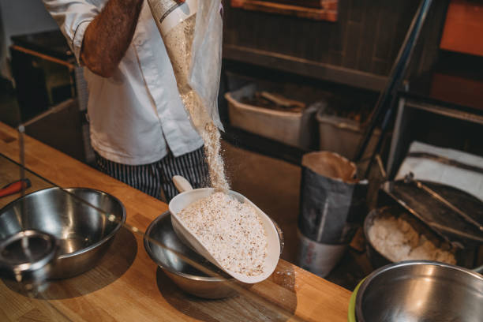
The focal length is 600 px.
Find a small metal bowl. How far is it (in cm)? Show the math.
Position in the image: (184, 268)
Opposite edges: (144, 235), (236, 292)
Apparent span = sqrt((236 - 144)**2 + (292 - 235)**2) = 108 px
True span ~ 21.3 cm
Distance from the camera = focal length * true span / apparent span = 600 * 21.3 / 108 = 118.3 cm
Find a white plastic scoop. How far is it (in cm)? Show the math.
Position in the image: (197, 244)
Opposite edges: (173, 198), (276, 264)
Apparent span = sqrt((276 - 173)**2 + (264 - 198)**2) = 122 px
True span ~ 24.9 cm
Distance from the camera = focal length * true span / apparent span = 600 * 24.9 / 122 = 122.5 cm
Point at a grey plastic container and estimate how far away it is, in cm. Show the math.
Position in the image: (271, 120)
Opposite edges: (228, 104), (316, 136)
Apparent span = sqrt((316 - 228)**2 + (136 - 104)**2) = 94 px
True span ~ 50.7 cm
Distance from the camera = focal length * true span / apparent span = 600 * 50.7 / 94 = 323.6 cm
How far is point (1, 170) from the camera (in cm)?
128.8
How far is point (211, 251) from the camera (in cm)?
114.8
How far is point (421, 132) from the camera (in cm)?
289.0
